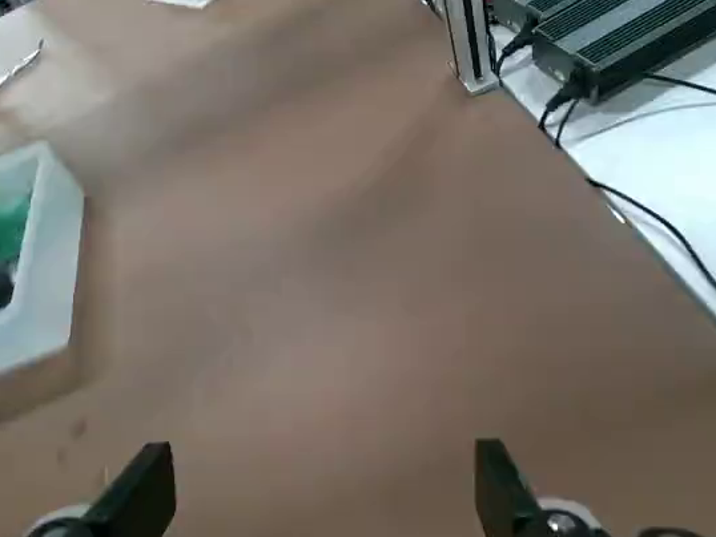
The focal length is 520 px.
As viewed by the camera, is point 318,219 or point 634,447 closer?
point 634,447

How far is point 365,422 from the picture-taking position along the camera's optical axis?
0.476 m

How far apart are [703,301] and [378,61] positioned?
1.822 feet

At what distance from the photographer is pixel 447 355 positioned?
48.6 centimetres

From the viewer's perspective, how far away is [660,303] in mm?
451

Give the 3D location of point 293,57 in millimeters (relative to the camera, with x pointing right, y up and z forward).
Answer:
(-110, 358, 866)

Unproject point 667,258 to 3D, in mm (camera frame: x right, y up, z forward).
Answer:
(286, 9, 473)

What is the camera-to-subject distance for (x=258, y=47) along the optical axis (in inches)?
36.50

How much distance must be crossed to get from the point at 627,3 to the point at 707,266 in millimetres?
341

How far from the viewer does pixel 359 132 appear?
2.312ft

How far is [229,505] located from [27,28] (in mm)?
1480

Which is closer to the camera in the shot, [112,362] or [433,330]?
[433,330]

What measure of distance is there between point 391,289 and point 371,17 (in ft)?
1.792

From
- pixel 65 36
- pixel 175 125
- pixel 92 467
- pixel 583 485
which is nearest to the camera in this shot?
pixel 583 485

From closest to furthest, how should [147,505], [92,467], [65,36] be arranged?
[147,505] → [92,467] → [65,36]

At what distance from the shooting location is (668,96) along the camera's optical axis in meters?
0.576

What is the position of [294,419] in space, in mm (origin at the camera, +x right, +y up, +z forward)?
(-61, -146, 499)

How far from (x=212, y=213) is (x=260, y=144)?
0.438 ft

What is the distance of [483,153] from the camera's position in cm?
61.3

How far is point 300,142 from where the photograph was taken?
2.411ft

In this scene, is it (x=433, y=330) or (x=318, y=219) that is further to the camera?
(x=318, y=219)

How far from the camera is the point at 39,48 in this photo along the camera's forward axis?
1.266 meters

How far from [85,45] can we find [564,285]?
1.212 m
